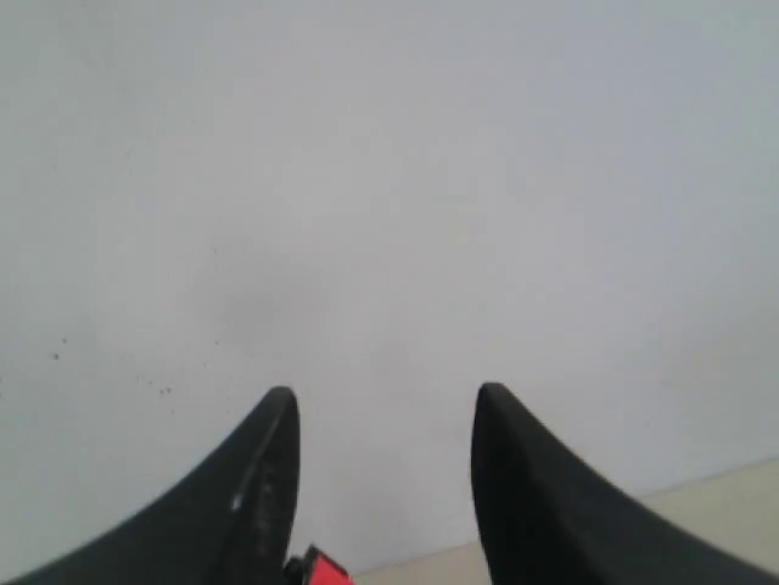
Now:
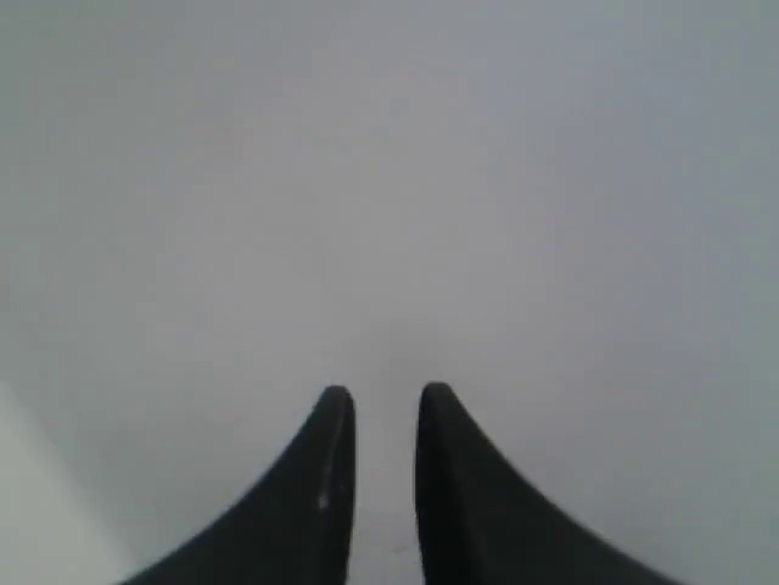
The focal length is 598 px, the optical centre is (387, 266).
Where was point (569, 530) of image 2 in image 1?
on the gripper
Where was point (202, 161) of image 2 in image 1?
out of view
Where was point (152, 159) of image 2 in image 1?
out of view
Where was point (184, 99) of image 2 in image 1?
out of view
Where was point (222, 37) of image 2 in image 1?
out of view
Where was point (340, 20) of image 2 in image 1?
out of view
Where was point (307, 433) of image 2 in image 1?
on the gripper
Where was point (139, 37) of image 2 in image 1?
out of view
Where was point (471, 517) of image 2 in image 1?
on the gripper
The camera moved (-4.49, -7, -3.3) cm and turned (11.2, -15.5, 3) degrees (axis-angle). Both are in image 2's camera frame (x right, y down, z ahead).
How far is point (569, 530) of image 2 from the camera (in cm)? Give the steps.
Same point in image 1: it moves with the camera, so can't triangulate
Depth by eye ~ 7.1 cm
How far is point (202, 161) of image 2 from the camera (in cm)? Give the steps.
Same point in image 1: out of view, so can't triangulate
Depth by eye ~ 32.2 cm
